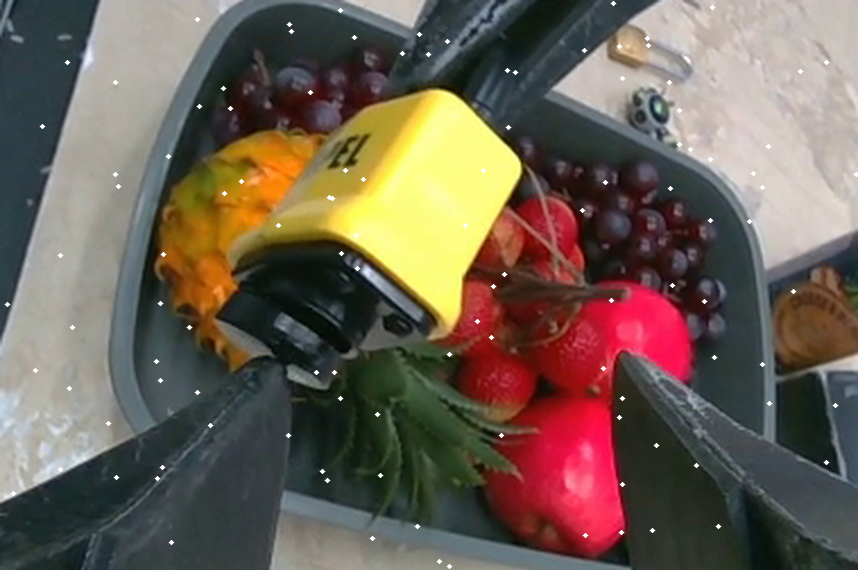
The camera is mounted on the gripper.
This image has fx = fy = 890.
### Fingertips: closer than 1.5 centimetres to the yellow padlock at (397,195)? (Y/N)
N

